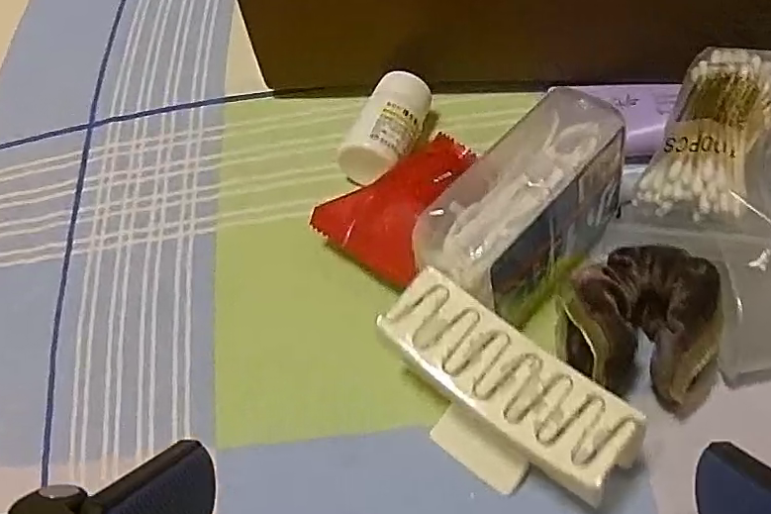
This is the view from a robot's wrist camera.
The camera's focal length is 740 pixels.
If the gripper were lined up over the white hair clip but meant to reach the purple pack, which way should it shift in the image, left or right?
right
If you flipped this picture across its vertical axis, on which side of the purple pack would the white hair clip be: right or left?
right
